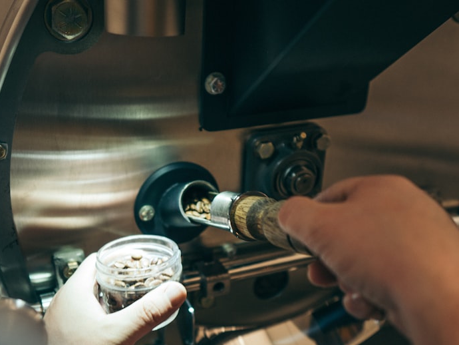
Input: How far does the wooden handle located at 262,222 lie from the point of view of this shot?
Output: about 63.1 cm
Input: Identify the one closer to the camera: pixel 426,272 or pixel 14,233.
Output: pixel 426,272
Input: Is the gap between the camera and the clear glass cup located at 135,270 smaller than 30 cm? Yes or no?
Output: no
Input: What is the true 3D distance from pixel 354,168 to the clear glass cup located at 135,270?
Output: about 25.6 cm
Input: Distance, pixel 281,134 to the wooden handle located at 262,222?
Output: about 15.7 cm
